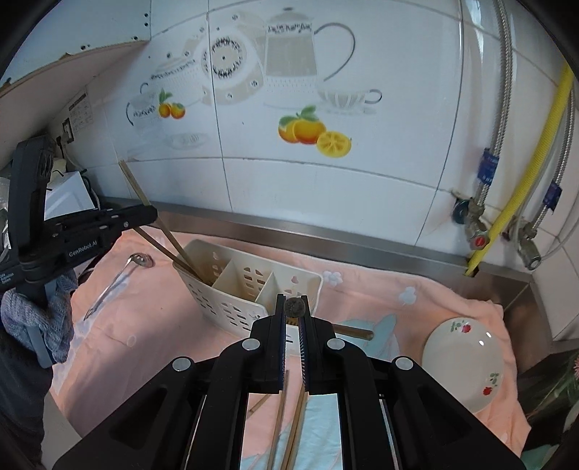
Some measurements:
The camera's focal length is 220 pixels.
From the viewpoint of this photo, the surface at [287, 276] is 27.9 centimeters away.
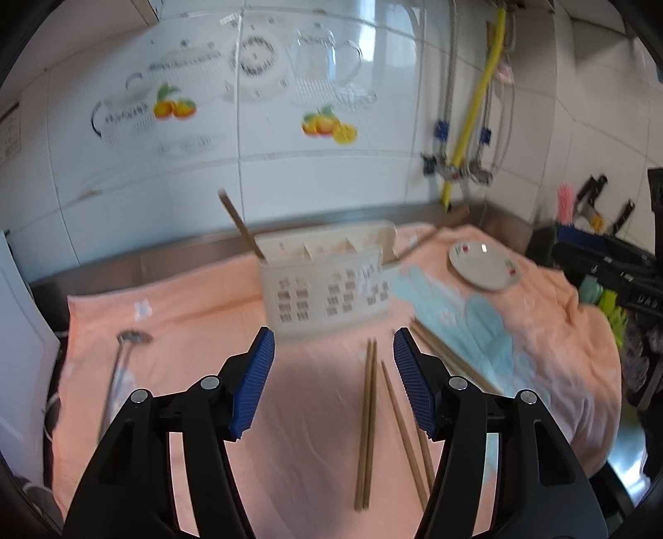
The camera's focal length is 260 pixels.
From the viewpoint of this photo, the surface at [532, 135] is 43.2 centimeters away.
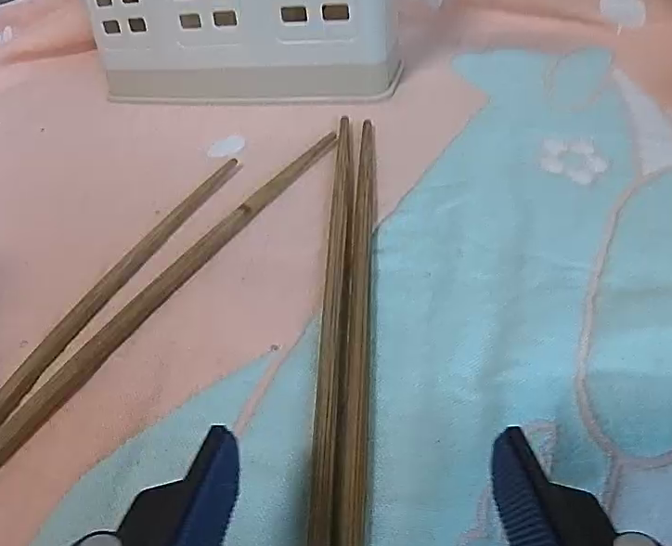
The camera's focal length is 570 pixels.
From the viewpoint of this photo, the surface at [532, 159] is 25.4 centimeters away.
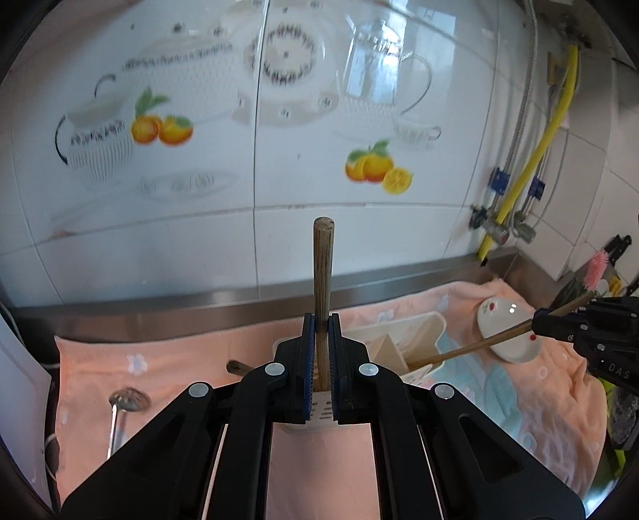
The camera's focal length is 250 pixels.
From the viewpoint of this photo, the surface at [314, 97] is 20.1 centimeters away.
